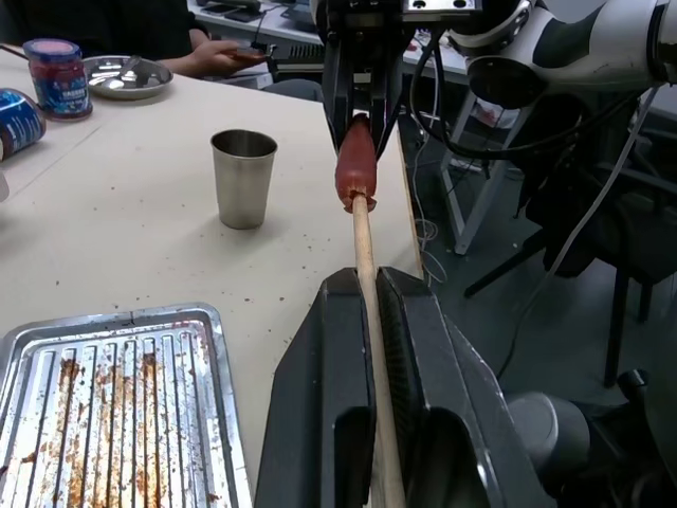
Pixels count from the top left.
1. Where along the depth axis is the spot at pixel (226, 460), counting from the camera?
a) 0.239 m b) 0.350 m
a)
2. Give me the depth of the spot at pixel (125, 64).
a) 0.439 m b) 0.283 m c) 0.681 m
c)
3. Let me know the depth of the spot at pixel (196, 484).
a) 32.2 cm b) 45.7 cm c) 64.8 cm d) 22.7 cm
d)
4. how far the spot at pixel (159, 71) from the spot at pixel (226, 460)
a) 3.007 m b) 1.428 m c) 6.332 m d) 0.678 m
d)
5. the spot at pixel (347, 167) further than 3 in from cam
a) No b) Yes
b)
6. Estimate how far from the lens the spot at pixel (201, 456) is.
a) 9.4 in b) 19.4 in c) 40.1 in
a)
